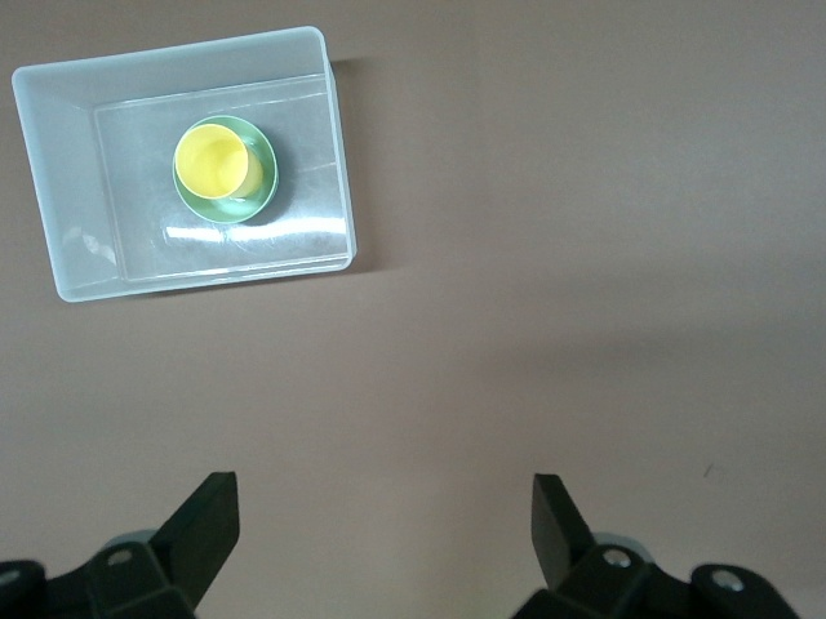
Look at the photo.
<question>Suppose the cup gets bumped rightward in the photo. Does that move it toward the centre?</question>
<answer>yes</answer>
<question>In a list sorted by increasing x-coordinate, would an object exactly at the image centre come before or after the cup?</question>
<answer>after</answer>
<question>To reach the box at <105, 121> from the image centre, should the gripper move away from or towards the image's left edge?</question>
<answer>towards</answer>
